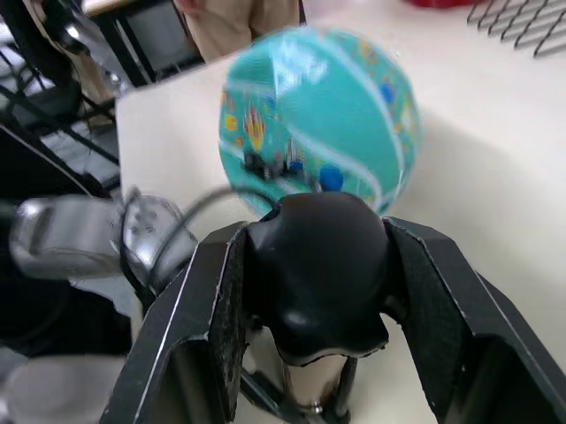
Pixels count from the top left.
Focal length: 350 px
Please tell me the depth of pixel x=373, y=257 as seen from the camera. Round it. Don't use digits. Eight centimetres
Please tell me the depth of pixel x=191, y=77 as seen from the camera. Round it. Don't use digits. Sixty-eight centimetres
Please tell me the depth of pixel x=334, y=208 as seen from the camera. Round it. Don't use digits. Nine centimetres
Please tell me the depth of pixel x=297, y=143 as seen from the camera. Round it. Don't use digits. Twenty-four centimetres
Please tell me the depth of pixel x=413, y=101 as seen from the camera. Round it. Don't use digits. Twenty-six centimetres
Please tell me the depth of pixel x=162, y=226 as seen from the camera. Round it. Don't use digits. Twenty-seven centimetres
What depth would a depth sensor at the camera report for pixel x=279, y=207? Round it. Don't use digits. Nine centimetres
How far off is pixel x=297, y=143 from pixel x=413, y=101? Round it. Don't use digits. Ten centimetres
